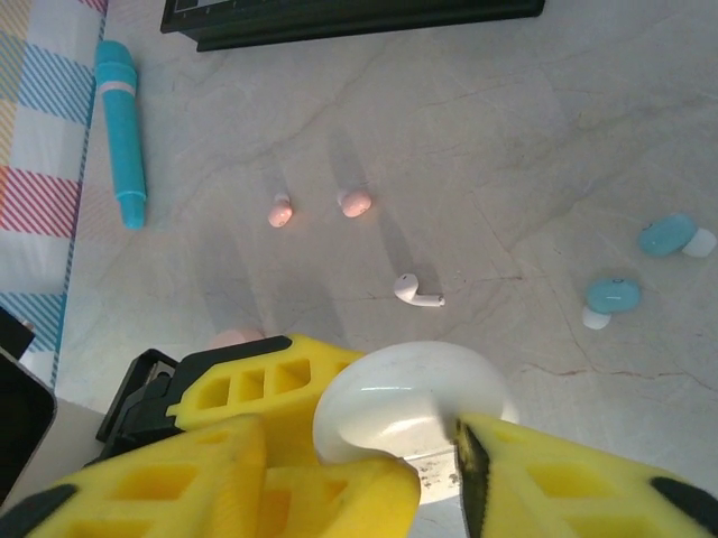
[request] From where this photo was taken, how far away is the white earbud near (407,289)? Report lengths in cm.
[reply] 27.3 centimeters
[request] How far off is the teal stick near (121,129) from whoever took this picture? Report lengths in cm.
[reply] 49.8 centimeters
[request] Who's closer to the camera, the counter near (539,146) or pixel (680,299)?
[reply] pixel (680,299)
[request] Need depth of pixel (494,383) from the camera. Report lengths in cm.
[reply] 9.4 centimeters
